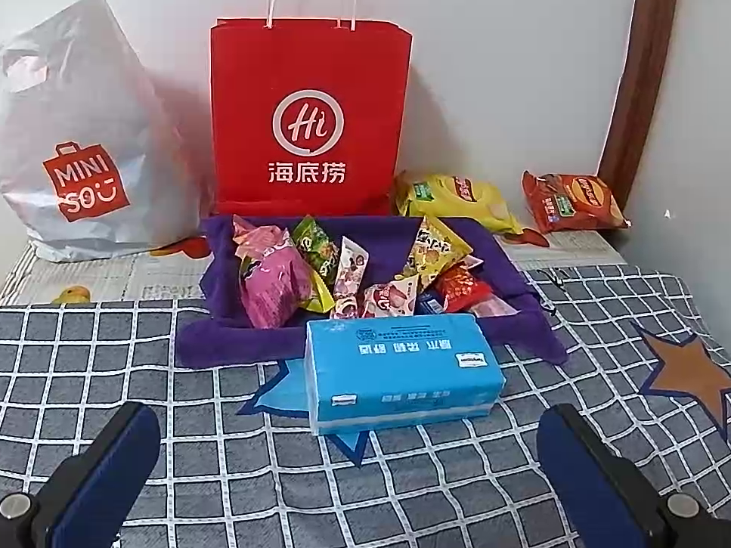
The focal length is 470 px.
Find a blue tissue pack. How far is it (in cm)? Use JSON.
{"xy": [402, 374], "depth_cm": 35.6}
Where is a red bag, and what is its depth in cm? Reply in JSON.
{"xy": [311, 113], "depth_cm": 52.4}
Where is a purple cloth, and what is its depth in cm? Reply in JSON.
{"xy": [235, 339], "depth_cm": 40.2}
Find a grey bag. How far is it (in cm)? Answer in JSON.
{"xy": [84, 143], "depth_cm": 43.5}
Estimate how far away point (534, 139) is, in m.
0.735
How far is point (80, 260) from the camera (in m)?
0.528
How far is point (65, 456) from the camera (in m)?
0.313
